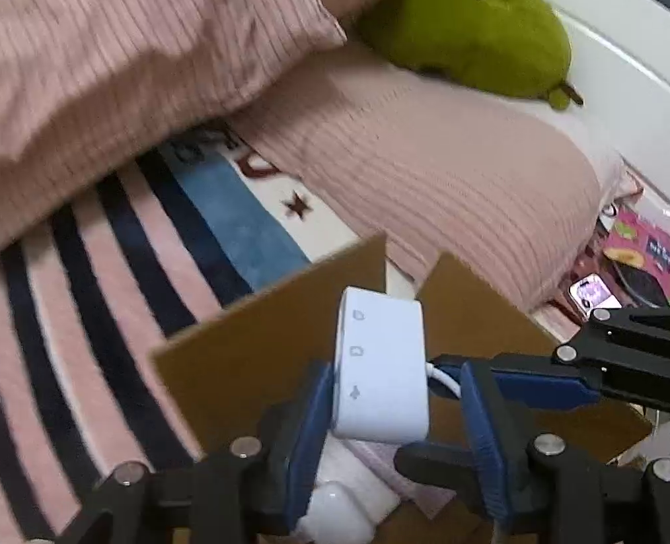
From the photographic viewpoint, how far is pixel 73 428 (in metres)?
0.26

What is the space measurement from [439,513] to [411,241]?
24.6 cm

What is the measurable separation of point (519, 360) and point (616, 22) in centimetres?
63.7

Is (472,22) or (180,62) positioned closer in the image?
(180,62)

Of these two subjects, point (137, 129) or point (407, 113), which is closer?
point (137, 129)

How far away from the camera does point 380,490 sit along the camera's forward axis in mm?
251

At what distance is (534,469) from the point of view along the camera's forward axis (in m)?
0.06

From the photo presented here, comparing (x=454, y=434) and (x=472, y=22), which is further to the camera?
(x=472, y=22)

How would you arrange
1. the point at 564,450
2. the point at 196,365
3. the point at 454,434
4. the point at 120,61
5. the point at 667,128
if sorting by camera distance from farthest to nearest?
the point at 667,128, the point at 120,61, the point at 454,434, the point at 196,365, the point at 564,450

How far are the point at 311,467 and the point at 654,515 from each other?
73 mm

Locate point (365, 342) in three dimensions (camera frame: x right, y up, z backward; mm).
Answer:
(8, -19, -108)

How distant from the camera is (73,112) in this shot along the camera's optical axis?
0.995 feet

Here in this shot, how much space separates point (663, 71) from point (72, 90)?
0.76 metres

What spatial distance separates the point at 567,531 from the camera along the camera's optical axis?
1.87 inches

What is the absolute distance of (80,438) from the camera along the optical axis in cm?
25.3

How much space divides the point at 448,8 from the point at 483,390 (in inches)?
21.42

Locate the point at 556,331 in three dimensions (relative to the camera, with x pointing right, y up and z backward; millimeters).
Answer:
(235, -66, -384)

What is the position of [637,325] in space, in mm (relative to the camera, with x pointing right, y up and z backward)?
(106, -20, -113)

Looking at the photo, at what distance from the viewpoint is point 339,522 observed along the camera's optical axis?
0.23m

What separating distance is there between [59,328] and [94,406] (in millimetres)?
85

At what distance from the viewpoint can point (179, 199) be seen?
42.6 centimetres

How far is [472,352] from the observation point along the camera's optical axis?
0.676ft

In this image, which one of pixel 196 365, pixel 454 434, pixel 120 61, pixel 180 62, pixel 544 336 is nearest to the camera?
pixel 196 365
